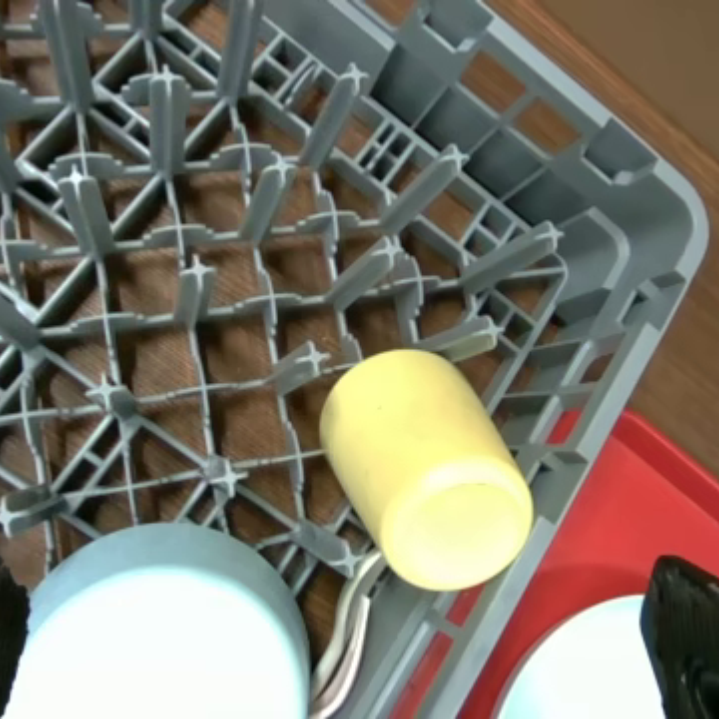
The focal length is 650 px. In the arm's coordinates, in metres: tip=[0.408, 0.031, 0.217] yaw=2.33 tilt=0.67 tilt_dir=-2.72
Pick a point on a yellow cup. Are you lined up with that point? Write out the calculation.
Yellow cup: at (424, 470)
Going straight down, the gripper lands at: (215, 511)
Offset right in the picture ≈ 0.063 m
Offset up in the picture ≈ 0.019 m
Picture right, in the arm's axes = (cos(yaw), sin(yaw)) = (cos(2.33), sin(2.33)) = (-0.688, 0.725)
Picture up, in the arm's axes = (-sin(yaw), cos(yaw)) = (-0.725, -0.688)
Move = offset right × picture right + offset up × picture up = 0.063 × (-0.688, 0.725) + 0.019 × (-0.725, -0.688) = (-0.057, 0.033) m
Target = tip + move = (0.408, 0.031) + (-0.057, 0.033) = (0.351, 0.064) m
Length of the move = √((-0.057)² + 0.033²) = 0.066 m
Lined up (within 0.02 m)? 0.066 ≥ 0.02, so no
